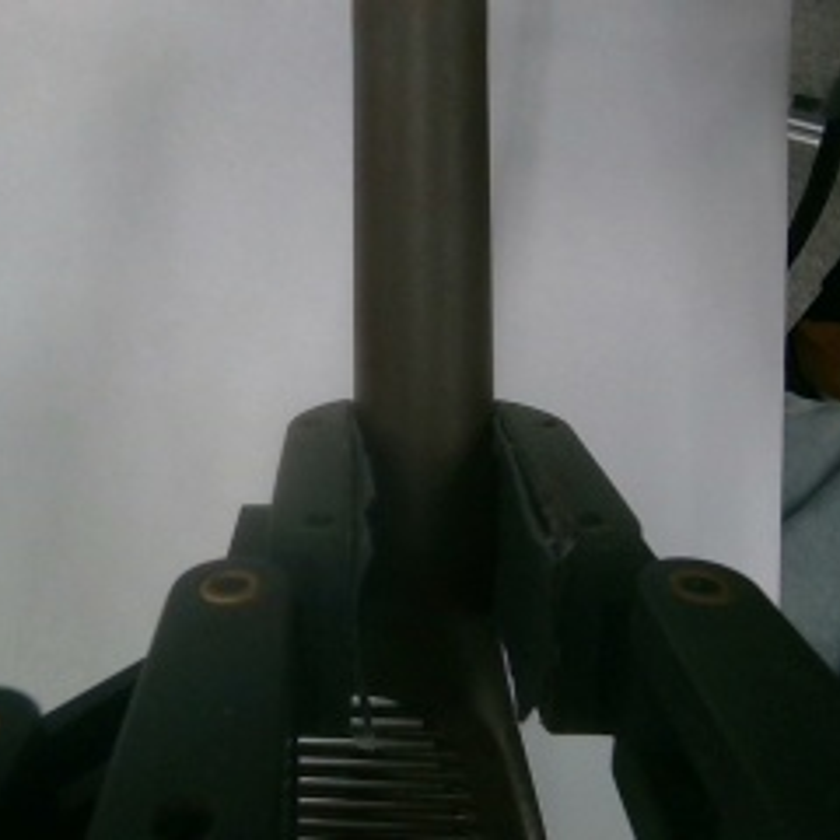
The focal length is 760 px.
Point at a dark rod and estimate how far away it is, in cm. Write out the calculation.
Location: (425, 323)
Edges: (358, 302), (488, 302)
Apparent size = 488 - 358 = 130 px
True size ≈ 1.4 cm
Depth = focal length * true size / apparent size = 760 * 1.4 / 130 = 8.2 cm
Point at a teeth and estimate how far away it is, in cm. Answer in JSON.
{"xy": [383, 789], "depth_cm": 8.2}
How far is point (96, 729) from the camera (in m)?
0.067
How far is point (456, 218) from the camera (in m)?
0.081
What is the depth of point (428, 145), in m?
0.081
